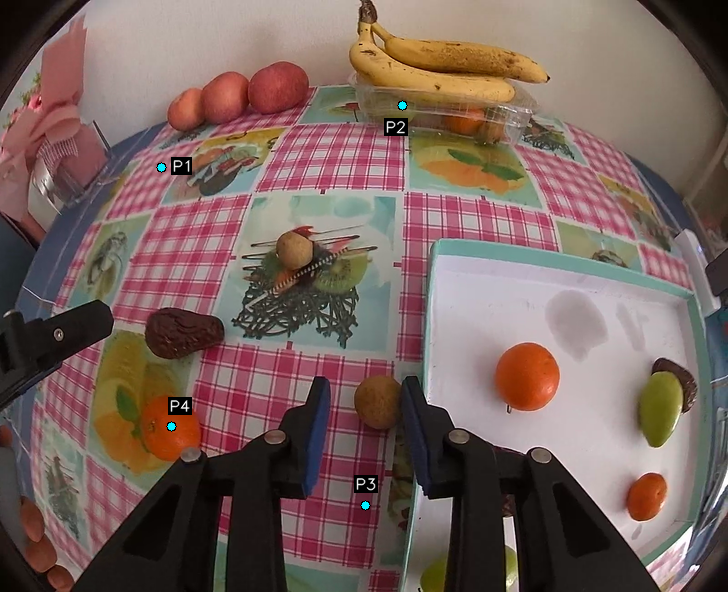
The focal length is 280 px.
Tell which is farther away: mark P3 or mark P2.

Mark P2 is farther.

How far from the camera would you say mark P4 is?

Maybe 11.3 centimetres.

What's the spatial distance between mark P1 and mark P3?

39.9 centimetres

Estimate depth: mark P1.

Mark P1 sits about 24.6 centimetres away.

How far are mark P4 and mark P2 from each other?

Straight line: 29.6 centimetres.

